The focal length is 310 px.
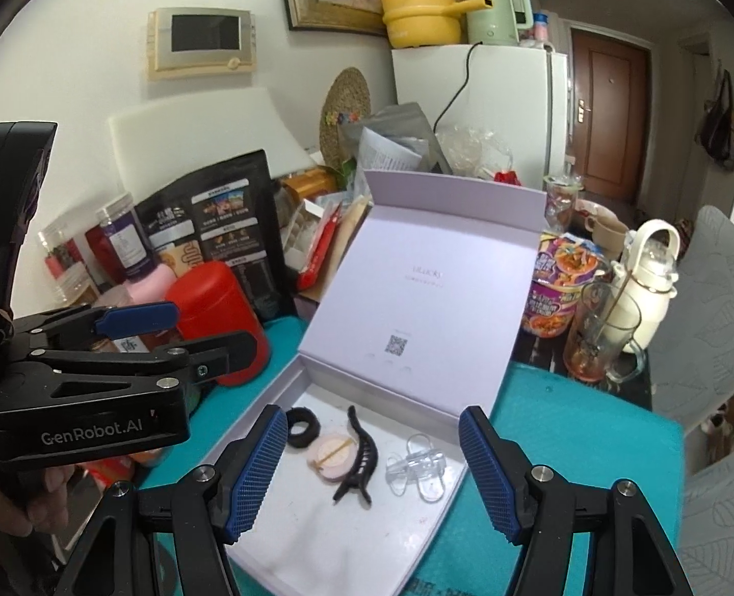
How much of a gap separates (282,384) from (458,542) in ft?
0.83

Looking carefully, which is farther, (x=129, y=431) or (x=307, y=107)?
(x=307, y=107)

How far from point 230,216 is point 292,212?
16.2 centimetres

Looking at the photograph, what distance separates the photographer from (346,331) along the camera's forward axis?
1.122 ft

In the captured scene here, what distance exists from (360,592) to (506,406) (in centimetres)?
24.8

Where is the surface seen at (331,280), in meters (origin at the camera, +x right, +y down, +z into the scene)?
(-0.047, -0.023, 0.414)

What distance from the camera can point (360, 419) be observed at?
1.093ft

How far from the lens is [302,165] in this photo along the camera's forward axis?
1.777 feet

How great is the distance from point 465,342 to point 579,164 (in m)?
3.73

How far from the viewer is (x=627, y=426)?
0.24 metres

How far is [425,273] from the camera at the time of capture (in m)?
0.34

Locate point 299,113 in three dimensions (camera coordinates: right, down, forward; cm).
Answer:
(-15.5, -43.3, 62.9)

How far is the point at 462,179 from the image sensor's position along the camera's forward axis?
317mm

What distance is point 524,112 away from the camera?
0.67 metres

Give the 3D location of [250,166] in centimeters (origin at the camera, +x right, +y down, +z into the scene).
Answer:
(-15.1, -17.3, 36.4)

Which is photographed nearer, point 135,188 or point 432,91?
point 135,188

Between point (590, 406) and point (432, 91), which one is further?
point (432, 91)

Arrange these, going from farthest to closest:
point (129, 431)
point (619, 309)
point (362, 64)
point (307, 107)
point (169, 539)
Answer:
point (362, 64), point (307, 107), point (619, 309), point (169, 539), point (129, 431)

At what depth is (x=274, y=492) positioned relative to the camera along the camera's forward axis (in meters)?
0.27

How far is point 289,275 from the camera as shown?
449mm

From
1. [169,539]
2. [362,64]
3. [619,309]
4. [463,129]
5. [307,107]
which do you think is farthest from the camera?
[362,64]

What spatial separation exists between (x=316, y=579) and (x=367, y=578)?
48 millimetres

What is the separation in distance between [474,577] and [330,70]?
985mm
